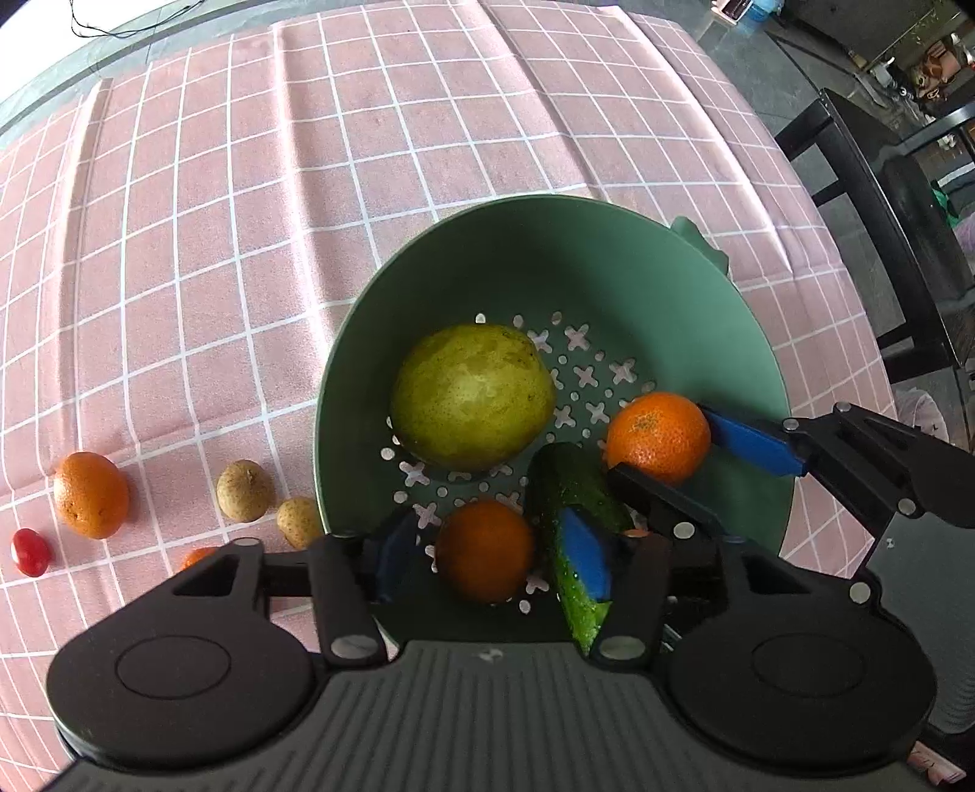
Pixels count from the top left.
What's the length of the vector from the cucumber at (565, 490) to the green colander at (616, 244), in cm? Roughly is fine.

I get 11 centimeters.

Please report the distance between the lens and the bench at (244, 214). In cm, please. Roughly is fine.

Looks like 22 centimeters.

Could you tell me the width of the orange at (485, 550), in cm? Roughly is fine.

I'd say 4 centimeters.

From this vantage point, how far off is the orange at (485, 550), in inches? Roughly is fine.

It's roughly 7 inches from the lens.

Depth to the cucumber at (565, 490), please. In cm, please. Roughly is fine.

Around 19 centimeters.

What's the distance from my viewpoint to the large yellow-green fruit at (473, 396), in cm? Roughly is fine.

I'd estimate 17 centimeters.

